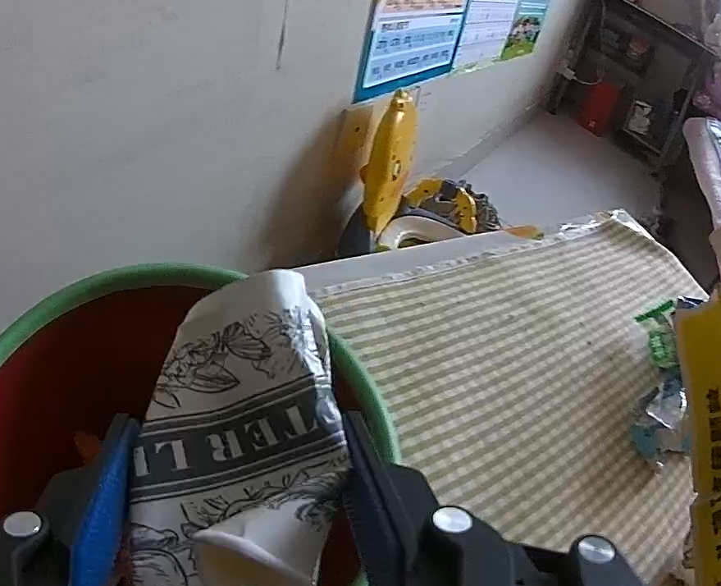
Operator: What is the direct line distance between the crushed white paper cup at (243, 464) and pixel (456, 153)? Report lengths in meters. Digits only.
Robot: 1.399
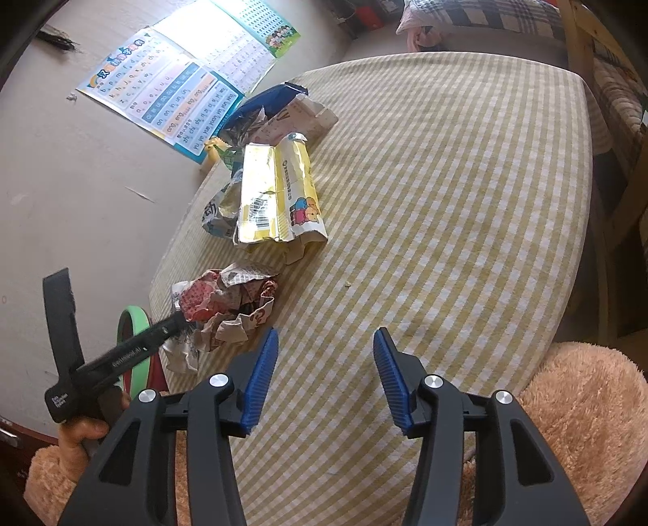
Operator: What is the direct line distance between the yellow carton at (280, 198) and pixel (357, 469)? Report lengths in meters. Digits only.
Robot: 0.196
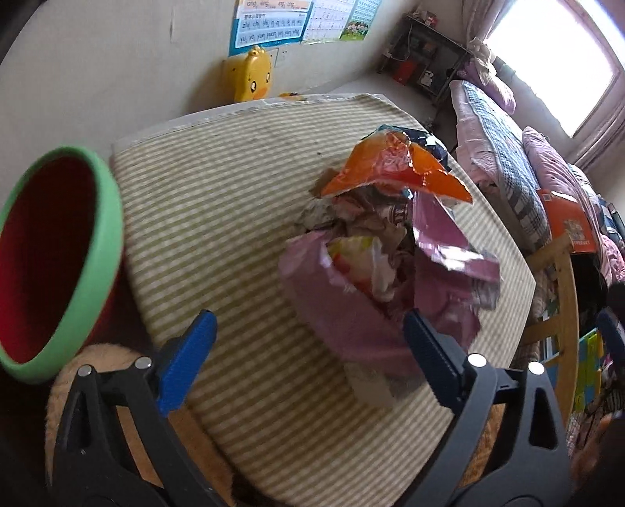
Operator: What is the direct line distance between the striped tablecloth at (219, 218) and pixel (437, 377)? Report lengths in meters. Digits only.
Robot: 0.205
